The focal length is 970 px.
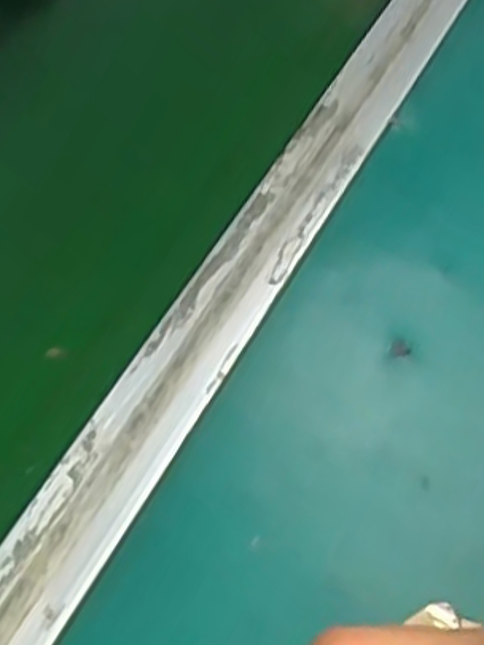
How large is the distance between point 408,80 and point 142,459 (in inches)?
10.55

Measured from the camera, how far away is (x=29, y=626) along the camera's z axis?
347 millimetres

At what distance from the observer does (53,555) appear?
1.183 ft

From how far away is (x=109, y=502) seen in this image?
0.374 metres

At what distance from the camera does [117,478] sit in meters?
0.381

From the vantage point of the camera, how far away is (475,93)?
52.5cm

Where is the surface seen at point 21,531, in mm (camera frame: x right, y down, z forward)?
(-84, 79, 368)

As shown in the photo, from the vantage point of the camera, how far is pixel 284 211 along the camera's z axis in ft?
1.529

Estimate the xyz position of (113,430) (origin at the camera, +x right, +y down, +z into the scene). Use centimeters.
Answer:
(-5.2, 4.4, 39.2)

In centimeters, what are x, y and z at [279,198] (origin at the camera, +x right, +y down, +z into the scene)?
(1.8, -6.0, 47.0)

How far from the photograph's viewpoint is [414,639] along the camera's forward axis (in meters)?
0.230

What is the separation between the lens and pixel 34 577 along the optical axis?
35.6 centimetres

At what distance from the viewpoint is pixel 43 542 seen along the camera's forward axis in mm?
365
